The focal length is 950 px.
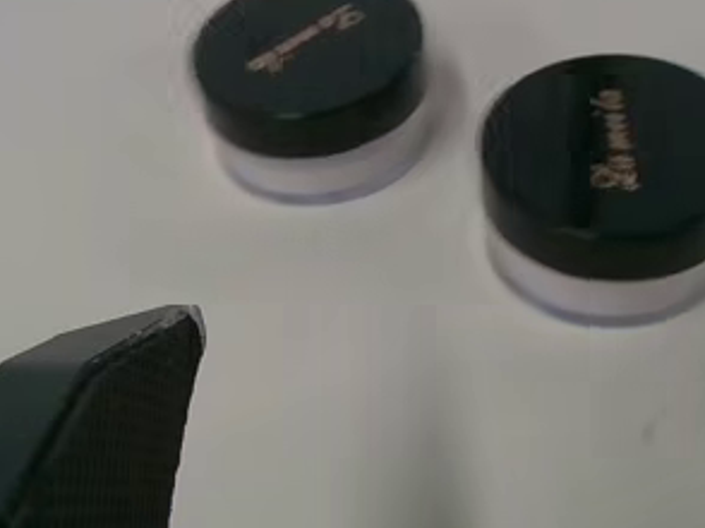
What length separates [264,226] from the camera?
0.206 m

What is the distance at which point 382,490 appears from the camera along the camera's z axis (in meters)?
0.158

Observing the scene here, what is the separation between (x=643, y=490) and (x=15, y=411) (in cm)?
11.4

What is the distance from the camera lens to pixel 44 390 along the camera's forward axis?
73mm

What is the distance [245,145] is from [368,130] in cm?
2.6

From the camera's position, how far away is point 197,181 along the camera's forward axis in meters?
0.219

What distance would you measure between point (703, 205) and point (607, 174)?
18 millimetres

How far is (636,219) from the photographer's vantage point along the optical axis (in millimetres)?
162

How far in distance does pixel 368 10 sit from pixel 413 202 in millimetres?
44

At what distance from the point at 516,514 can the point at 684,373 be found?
0.134 feet

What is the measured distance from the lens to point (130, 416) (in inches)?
3.20

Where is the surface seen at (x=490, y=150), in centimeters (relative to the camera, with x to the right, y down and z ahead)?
(2.6, -2.2, 17.7)

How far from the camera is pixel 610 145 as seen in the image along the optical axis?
17.3 centimetres

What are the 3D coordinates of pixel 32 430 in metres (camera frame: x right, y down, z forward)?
(-0.023, 0.012, 0.069)

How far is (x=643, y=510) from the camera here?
152 mm

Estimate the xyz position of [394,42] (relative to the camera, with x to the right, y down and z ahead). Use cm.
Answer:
(0.9, -4.8, 20.3)

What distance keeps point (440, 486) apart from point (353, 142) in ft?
0.249

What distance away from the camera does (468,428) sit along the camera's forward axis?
0.165 m
